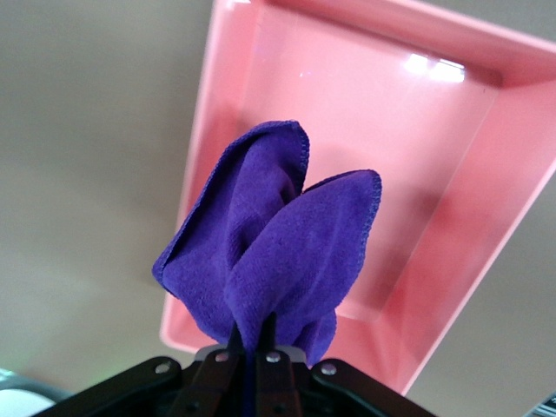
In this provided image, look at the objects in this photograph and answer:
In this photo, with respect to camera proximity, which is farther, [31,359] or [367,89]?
[31,359]

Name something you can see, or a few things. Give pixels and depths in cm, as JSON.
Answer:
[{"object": "cloth", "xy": [278, 244], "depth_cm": 17.1}, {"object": "pink bin", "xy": [434, 174], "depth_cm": 33.0}]

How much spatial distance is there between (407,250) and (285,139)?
225mm

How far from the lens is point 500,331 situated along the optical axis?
403 mm

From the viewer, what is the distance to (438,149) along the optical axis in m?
0.32

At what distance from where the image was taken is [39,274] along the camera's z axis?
42.6 centimetres

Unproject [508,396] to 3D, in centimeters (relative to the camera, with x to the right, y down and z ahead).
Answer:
(30.5, 24.9, 44.5)

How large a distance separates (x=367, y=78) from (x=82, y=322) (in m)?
0.47

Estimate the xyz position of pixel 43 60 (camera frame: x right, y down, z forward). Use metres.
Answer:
(-0.224, -0.142, 0.315)

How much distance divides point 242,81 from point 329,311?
214 millimetres

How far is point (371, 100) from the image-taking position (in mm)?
306

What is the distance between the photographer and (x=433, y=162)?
32.5 centimetres

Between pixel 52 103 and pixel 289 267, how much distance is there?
1.028ft

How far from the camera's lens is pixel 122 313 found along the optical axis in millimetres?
442

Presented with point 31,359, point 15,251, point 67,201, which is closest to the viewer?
point 67,201

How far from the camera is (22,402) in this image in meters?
0.50

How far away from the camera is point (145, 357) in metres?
0.47

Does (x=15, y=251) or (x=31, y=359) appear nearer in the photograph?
(x=15, y=251)
